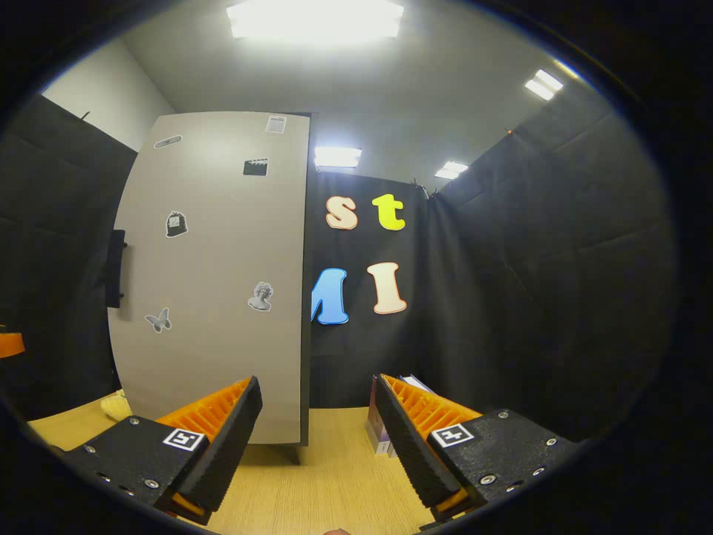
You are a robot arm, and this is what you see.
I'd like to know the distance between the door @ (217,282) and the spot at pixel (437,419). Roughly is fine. Roughly 347 mm.
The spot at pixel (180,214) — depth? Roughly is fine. 301 mm or so.
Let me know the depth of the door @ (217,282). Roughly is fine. Roughly 320 mm.
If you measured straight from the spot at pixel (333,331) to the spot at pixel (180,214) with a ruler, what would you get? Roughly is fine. Around 862 mm, point to point.
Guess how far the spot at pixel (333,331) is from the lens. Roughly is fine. Its depth is about 1029 mm.
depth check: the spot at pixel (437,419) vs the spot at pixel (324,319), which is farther My answer is the spot at pixel (324,319).
